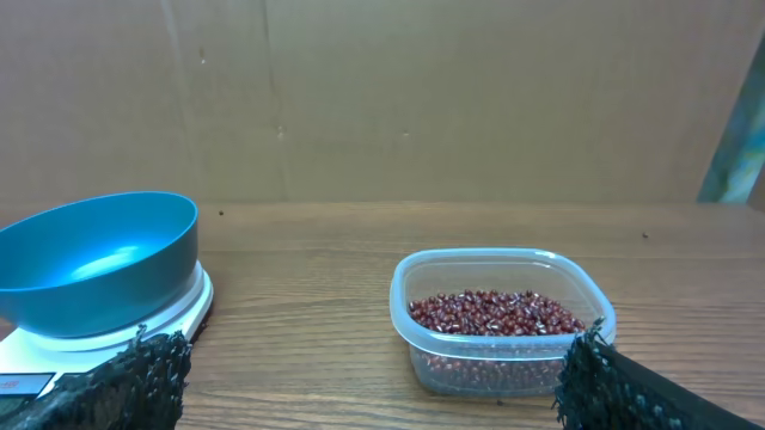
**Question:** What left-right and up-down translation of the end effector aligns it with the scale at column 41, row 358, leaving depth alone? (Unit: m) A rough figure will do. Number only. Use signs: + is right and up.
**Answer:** -0.27, -0.16

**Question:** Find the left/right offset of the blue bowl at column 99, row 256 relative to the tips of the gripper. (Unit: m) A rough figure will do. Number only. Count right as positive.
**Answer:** -0.29

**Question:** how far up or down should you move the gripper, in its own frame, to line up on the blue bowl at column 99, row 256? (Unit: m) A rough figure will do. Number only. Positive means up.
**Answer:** -0.13

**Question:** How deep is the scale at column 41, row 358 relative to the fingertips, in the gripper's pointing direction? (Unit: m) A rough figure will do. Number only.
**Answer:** 0.16

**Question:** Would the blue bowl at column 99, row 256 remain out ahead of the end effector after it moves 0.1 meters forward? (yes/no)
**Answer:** Yes.

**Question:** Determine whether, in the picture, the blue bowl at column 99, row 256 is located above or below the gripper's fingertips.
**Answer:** Above.

